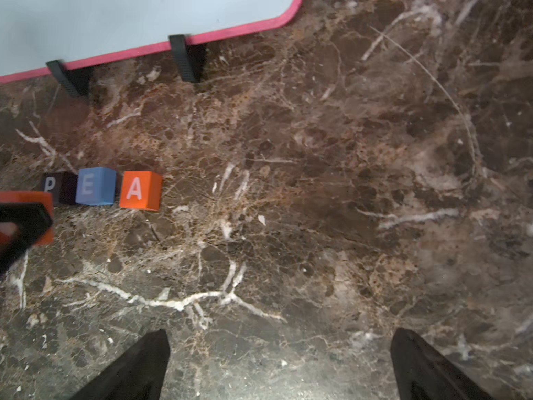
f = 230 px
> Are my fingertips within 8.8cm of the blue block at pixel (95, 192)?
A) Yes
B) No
B) No
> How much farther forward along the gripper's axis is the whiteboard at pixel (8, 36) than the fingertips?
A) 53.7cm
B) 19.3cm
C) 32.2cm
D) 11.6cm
B) 19.3cm
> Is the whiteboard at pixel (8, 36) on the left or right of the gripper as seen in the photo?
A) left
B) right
A) left
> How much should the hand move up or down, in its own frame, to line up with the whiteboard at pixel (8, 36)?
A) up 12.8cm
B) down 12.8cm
A) up 12.8cm
